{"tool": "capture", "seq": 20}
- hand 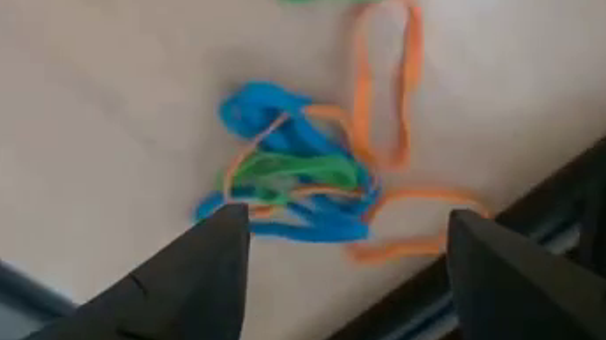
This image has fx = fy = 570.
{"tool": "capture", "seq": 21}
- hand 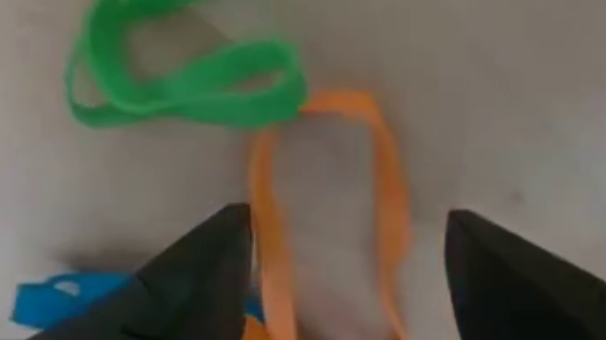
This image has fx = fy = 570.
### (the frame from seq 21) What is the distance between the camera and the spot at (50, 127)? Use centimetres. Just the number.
10.4

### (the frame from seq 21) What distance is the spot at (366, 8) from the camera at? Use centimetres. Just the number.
8.8

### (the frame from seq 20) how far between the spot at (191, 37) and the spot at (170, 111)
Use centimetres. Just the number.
3.0

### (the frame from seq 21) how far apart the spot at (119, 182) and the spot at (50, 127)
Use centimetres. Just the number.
1.6

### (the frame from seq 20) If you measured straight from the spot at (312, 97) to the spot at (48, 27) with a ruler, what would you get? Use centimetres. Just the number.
9.8

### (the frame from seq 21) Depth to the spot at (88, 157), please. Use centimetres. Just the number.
10.7

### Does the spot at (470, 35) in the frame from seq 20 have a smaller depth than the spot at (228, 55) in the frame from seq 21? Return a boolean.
false

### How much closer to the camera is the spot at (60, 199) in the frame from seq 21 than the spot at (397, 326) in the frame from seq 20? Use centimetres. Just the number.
16.9

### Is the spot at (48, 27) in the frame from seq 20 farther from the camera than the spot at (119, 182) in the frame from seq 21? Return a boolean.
true

